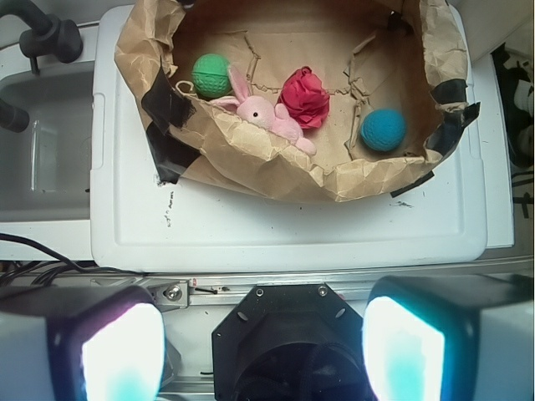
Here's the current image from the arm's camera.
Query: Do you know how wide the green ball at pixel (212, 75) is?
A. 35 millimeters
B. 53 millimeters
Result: A
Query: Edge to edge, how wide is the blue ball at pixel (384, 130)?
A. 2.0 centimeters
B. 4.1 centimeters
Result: B
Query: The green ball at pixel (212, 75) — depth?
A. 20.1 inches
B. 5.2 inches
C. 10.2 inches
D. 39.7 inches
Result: C
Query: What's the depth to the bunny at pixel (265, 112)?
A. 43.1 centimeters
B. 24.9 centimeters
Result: B
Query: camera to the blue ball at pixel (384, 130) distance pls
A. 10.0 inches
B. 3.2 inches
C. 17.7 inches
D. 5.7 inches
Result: A
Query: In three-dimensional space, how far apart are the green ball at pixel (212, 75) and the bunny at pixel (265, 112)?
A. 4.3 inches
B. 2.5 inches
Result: B
